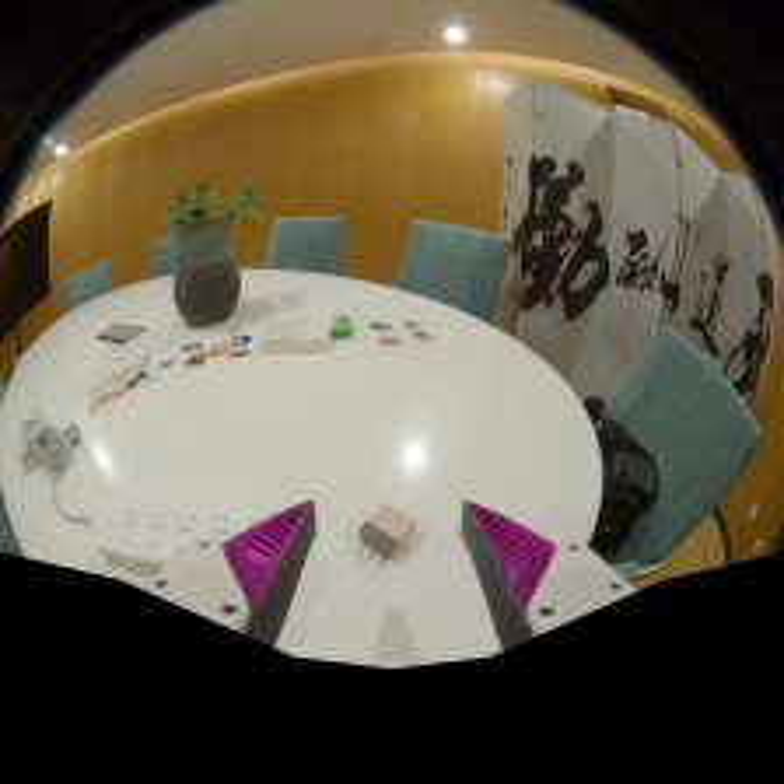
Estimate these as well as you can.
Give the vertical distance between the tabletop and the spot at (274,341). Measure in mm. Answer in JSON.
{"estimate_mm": 24}
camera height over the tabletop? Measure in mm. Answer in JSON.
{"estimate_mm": 292}
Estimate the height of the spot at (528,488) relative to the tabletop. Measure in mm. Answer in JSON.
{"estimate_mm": 0}
